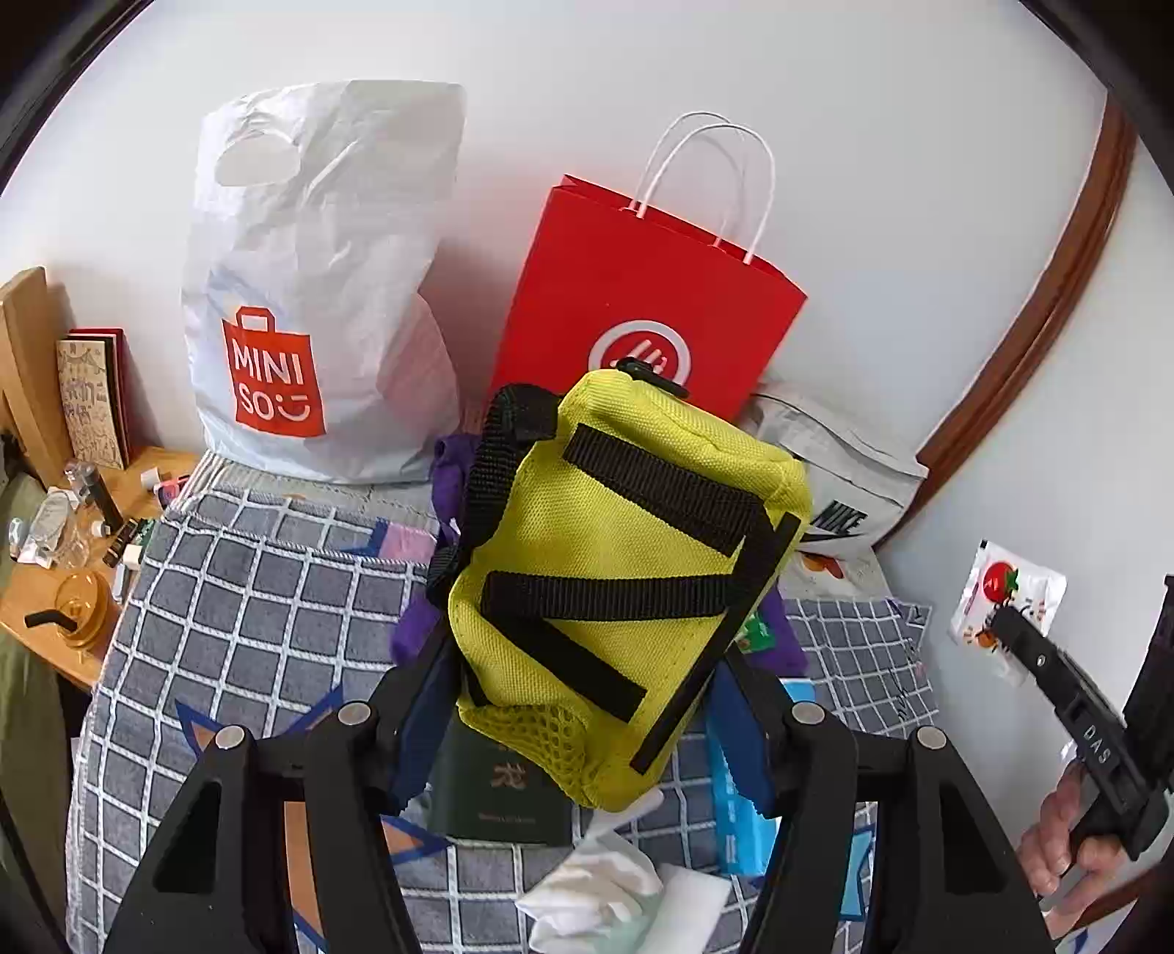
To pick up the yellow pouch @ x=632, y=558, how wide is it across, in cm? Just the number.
7
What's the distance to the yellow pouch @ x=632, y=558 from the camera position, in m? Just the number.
0.10
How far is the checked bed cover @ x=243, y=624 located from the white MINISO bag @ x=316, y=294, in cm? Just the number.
23
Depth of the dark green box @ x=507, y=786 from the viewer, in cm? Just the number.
21
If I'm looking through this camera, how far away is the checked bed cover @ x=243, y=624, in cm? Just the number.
25
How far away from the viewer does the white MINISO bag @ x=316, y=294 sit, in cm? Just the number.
21
